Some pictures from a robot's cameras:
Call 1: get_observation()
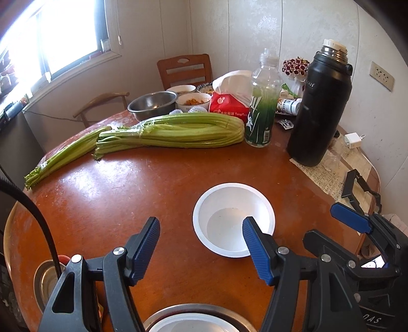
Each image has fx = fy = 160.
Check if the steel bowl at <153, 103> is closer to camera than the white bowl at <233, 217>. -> no
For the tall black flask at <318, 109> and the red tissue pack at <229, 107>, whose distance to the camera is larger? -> the red tissue pack
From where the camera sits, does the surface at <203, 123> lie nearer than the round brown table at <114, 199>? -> no
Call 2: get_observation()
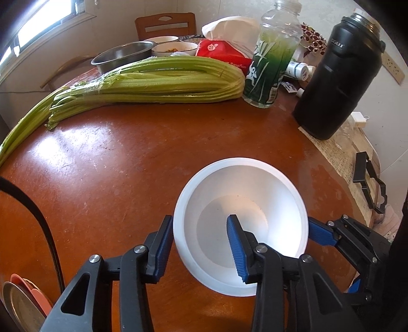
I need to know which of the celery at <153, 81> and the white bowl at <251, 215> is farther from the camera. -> the celery
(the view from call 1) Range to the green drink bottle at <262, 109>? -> 28.5 centimeters
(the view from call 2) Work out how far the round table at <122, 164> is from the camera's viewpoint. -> 17.9 centimeters
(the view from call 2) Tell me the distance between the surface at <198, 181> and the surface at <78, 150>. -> 20.4 centimeters
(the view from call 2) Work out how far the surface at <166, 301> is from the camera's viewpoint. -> 11.5 centimeters
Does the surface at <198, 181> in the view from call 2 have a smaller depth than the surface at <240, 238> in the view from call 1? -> yes
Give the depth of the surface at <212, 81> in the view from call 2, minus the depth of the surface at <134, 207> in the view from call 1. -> -6.2 centimeters
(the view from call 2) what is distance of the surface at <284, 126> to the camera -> 24.1 centimeters
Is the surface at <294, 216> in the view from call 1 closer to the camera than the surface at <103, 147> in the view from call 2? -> no
